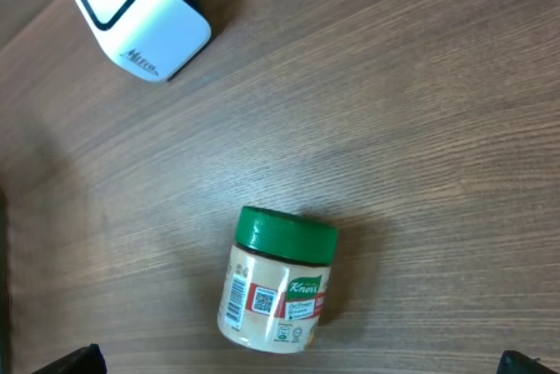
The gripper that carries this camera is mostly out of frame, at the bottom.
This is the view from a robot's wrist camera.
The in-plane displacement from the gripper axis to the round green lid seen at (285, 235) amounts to 0.9 centimeters to the left and 3.6 centimeters down.
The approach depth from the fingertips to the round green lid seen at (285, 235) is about 14.1 centimeters.
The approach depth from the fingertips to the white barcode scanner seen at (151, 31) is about 30.5 centimeters.
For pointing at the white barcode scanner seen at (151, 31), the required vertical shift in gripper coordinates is up.
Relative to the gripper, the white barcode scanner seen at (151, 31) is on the left.
